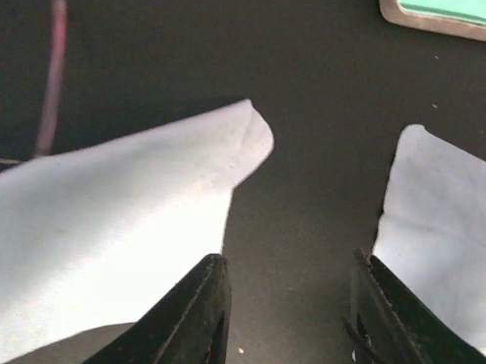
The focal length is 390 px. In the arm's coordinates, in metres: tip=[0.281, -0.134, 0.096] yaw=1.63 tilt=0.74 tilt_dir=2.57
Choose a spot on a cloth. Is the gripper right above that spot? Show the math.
Cloth: at (87, 233)
Where the gripper would land: (202, 237)
Gap right in the picture ≈ -0.046 m
Gap up in the picture ≈ 0.005 m
Picture right, in the arm's axes = (cos(yaw), sin(yaw)) = (cos(1.63), sin(1.63)) = (-0.059, 0.998)
Picture up, in the arm's axes = (-sin(yaw), cos(yaw)) = (-0.998, -0.059)
Move = gap right × picture right + gap up × picture up = -0.046 × (-0.059, 0.998) + 0.005 × (-0.998, -0.059) = (-0.002, -0.046) m
Goal = tip + move = (0.281, -0.134) + (-0.002, -0.046) = (0.279, -0.180) m
Distance to move = √((-0.002)² + (-0.046)²) = 0.046 m
Lined up (within 0.02 m)? 0.046 ≥ 0.02, so no
